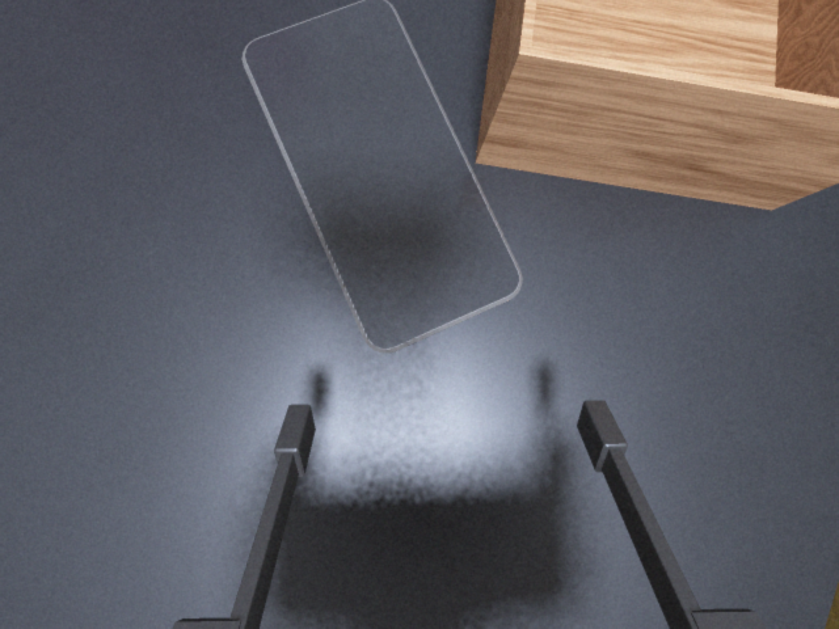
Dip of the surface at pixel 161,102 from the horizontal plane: 0 degrees
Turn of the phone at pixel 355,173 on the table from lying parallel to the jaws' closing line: 66 degrees
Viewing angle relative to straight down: 7 degrees
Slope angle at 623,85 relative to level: 90 degrees
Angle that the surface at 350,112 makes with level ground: 0 degrees
